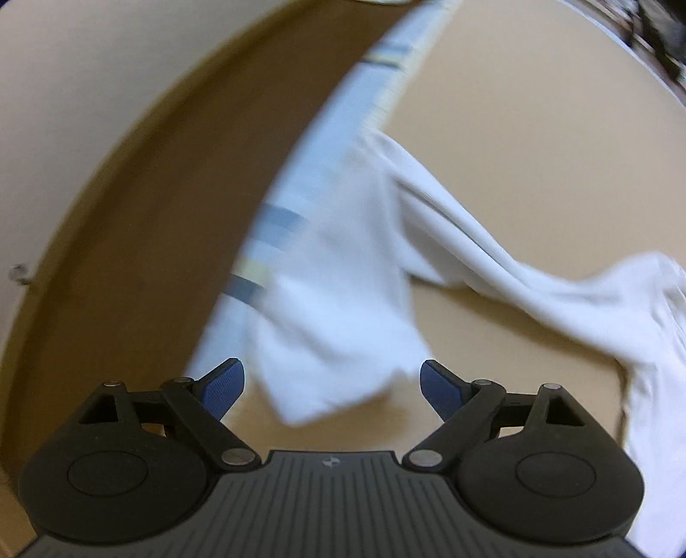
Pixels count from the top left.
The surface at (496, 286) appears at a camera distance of 9.2 inches.
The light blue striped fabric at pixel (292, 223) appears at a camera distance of 10.3 inches.
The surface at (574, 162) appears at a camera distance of 12.0 inches.
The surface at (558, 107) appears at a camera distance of 13.4 inches.
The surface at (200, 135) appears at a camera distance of 39.4 inches.
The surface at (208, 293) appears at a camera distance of 35.1 inches.
